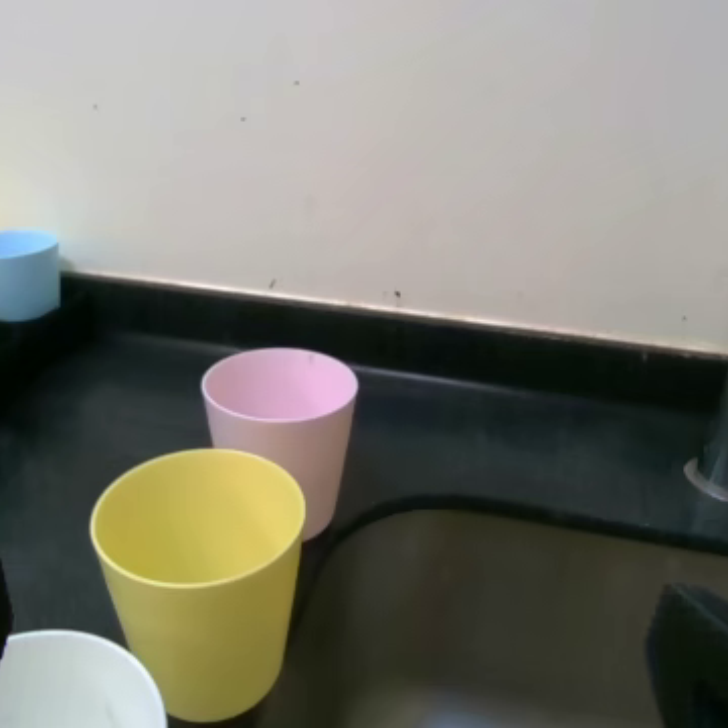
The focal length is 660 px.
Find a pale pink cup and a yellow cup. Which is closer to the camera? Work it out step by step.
Pale pink cup: at (280, 393), depth ≈ 35.4 cm
Yellow cup: at (199, 516), depth ≈ 27.2 cm
Comparison: 27.2 < 35.4
Closer: yellow cup
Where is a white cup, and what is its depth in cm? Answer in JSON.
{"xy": [73, 684], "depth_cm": 23.4}
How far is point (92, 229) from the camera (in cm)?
54.3
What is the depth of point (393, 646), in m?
0.294
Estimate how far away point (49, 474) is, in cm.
39.3
